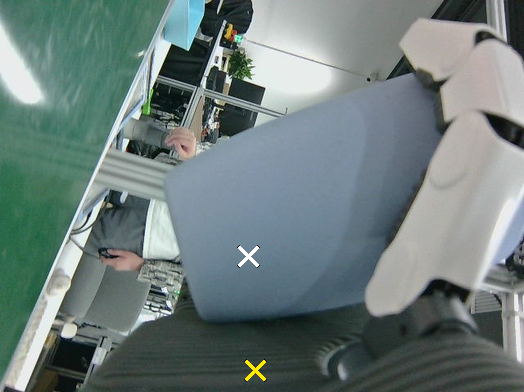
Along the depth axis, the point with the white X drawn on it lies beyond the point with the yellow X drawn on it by 4.1cm.
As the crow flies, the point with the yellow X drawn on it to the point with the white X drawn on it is 4.7cm.
